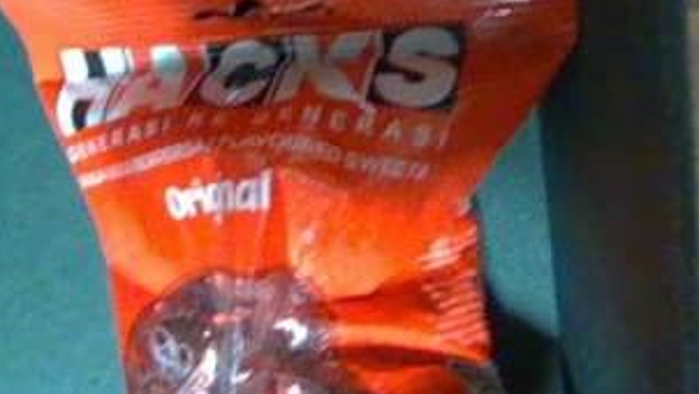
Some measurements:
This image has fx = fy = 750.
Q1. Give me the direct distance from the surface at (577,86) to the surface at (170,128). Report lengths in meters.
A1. 0.078m

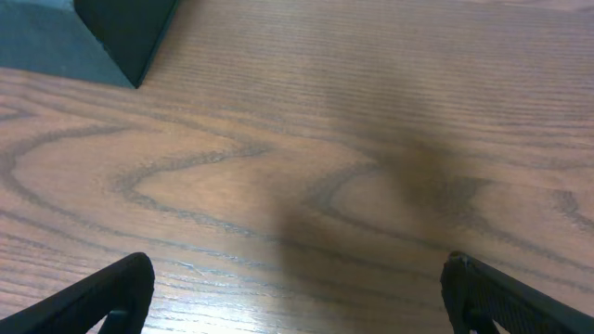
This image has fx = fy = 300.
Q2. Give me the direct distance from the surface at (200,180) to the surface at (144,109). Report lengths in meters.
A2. 0.079m

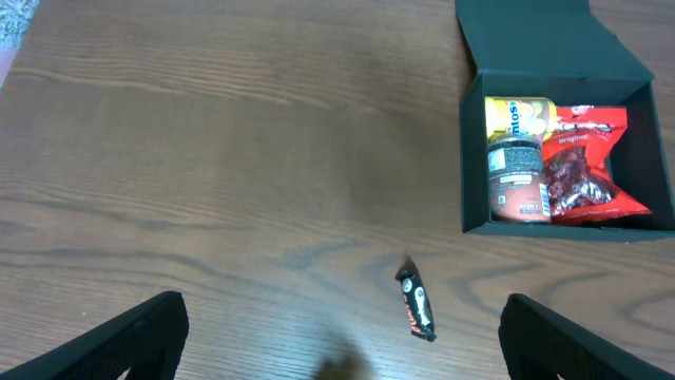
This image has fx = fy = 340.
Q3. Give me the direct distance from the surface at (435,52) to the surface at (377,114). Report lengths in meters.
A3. 0.133m

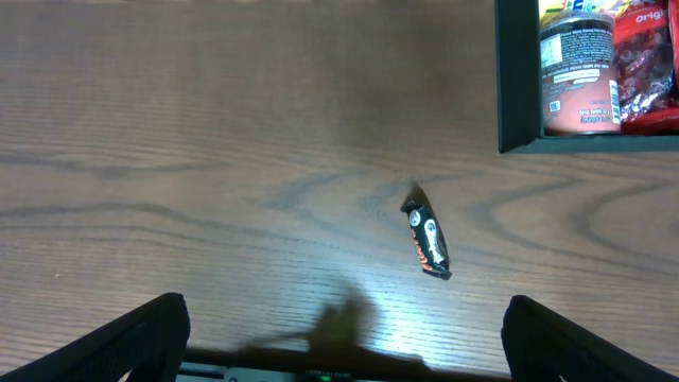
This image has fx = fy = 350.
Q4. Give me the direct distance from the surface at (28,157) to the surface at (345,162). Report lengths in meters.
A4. 0.369m

